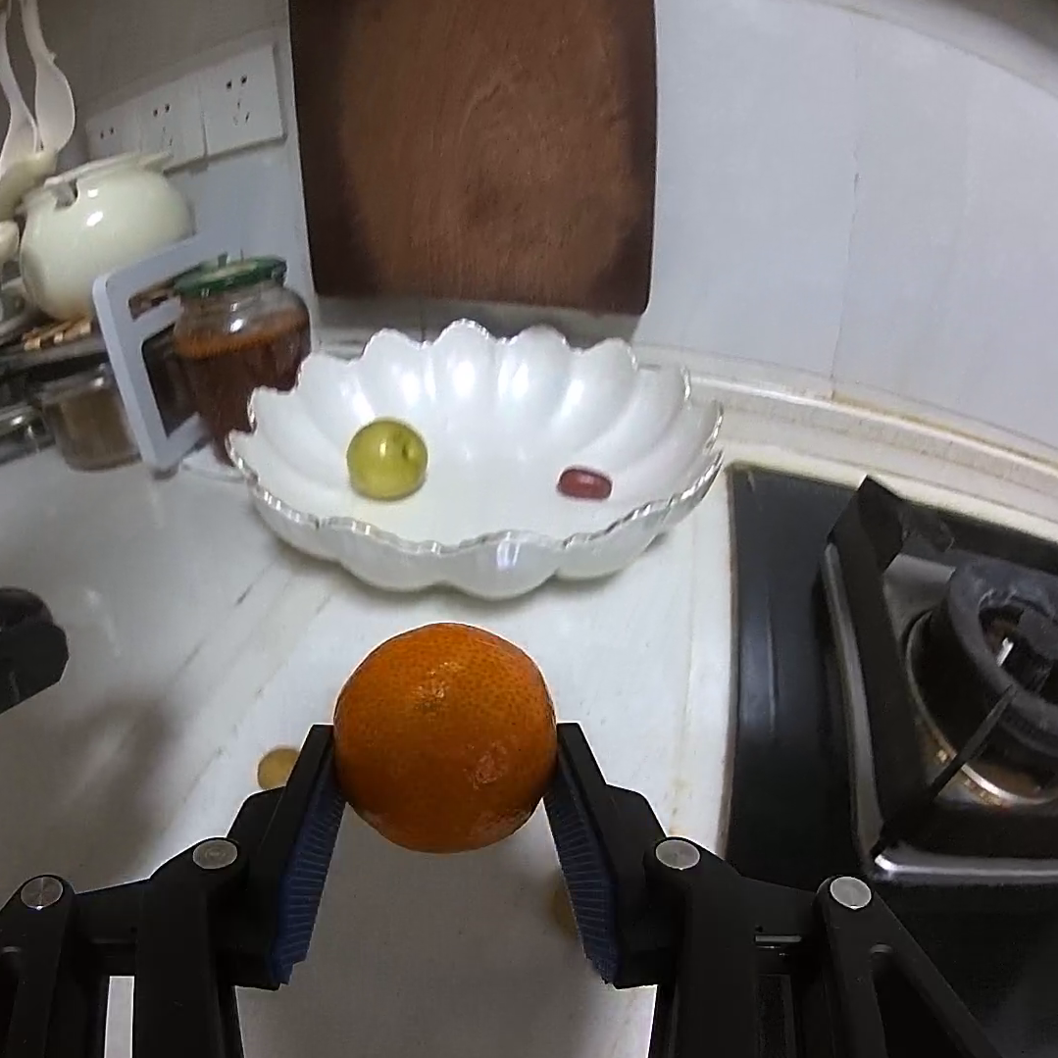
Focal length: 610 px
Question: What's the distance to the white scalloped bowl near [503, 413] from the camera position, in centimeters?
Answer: 43.7

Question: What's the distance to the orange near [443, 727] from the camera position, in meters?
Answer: 0.100

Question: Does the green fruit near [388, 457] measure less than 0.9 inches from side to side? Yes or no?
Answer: No.

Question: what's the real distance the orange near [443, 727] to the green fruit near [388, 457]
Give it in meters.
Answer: 0.262

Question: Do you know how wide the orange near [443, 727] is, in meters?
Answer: 0.040

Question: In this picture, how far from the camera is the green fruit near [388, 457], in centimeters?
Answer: 34.2

